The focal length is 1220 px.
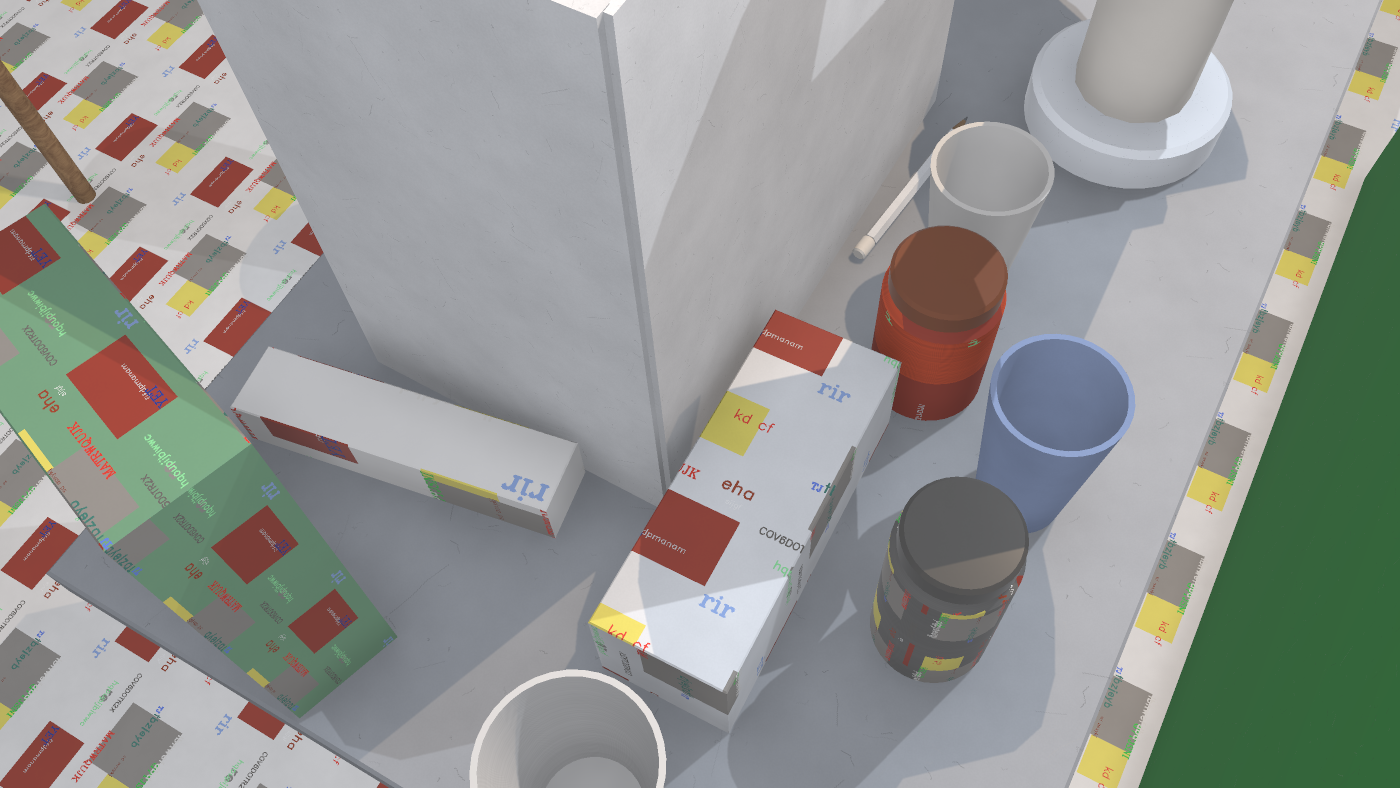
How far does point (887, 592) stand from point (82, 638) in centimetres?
118.7

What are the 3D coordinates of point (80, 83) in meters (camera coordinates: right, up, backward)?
(-0.946, 0.474, -1.860)

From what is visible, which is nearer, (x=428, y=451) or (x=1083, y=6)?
(x=428, y=451)

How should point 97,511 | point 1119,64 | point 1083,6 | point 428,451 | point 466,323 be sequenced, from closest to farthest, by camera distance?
point 97,511 < point 466,323 < point 428,451 < point 1119,64 < point 1083,6

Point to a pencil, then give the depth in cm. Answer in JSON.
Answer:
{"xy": [896, 205], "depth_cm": 75.7}

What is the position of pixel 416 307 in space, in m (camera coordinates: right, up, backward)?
(-0.145, 0.044, -0.622)

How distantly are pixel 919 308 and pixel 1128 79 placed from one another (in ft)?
0.783

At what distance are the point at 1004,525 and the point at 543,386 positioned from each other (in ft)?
0.780

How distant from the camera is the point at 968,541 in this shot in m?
0.520

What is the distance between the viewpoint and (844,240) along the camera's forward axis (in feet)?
2.469

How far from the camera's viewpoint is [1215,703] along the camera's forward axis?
3.666 ft

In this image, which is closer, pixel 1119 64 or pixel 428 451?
pixel 428 451

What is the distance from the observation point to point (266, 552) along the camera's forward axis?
50.0 centimetres

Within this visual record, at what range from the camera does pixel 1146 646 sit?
136.6 cm

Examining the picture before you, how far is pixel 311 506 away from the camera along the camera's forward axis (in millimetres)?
676

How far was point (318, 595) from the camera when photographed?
552 mm

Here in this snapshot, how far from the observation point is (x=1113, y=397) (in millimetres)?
585

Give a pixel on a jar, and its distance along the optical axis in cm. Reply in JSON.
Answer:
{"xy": [947, 578], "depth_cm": 51.2}

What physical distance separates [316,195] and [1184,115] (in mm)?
517
